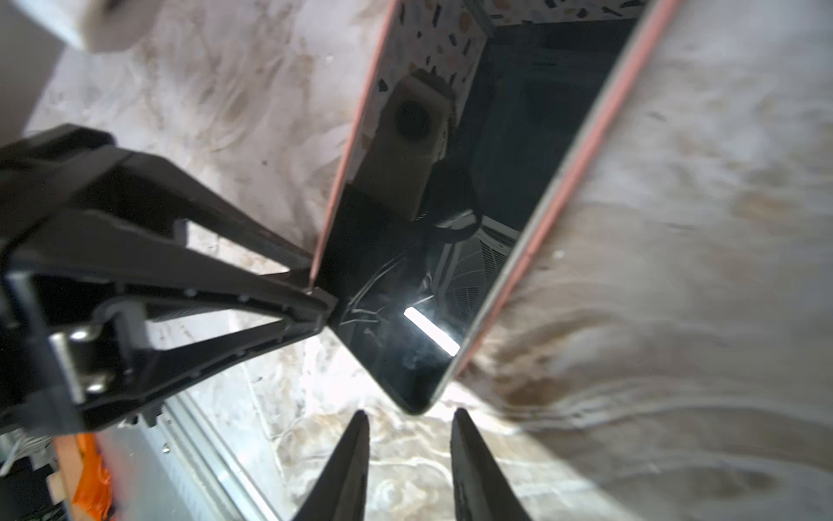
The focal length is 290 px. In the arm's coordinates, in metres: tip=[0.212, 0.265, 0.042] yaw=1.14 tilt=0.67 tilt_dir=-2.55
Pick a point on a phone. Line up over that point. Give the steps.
Phone: at (496, 93)
Spot straight below the gripper: (433, 398)
Gap right in the picture ≈ 0.020 m
Gap up in the picture ≈ 0.095 m
Picture right, in the arm's axes = (cos(yaw), sin(yaw)) = (cos(1.14), sin(1.14)) = (0.418, 0.909)
Picture up, in the arm's axes = (-sin(yaw), cos(yaw)) = (-0.909, 0.418)
Move = gap right × picture right + gap up × picture up = 0.020 × (0.418, 0.909) + 0.095 × (-0.909, 0.418) = (-0.078, 0.058) m
New position = tip + move = (0.212, 0.265) + (-0.078, 0.058) = (0.134, 0.323) m
Length of the move = √((-0.078)² + 0.058²) = 0.097 m
Lined up before the move (within 0.02 m)? 0.097 ≥ 0.02, so no
